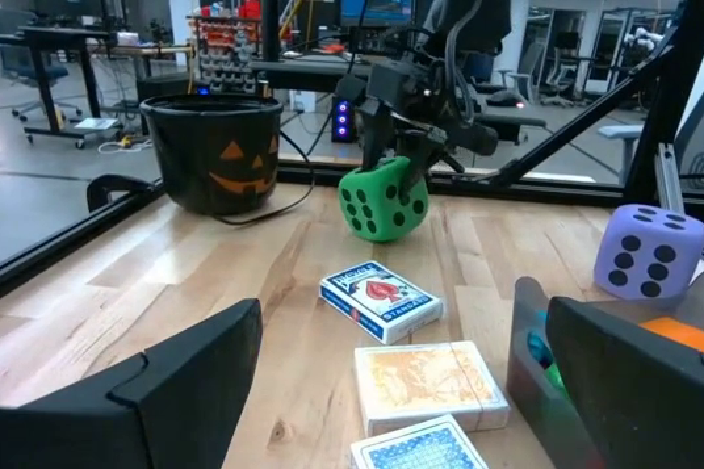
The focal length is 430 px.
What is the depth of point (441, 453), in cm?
23.7
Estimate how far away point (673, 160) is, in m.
0.630
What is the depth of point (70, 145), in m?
3.692
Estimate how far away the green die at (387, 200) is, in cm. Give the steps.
Actual size: about 10.2 cm
Edges: (344, 213), (425, 189)
Size in pixels = sqrt((425 - 344)^2 + (213 - 189)^2) = 84 px
Depth = focal length * actual size / size in pixels = 430 * 10.2 / 84 = 52.2 cm
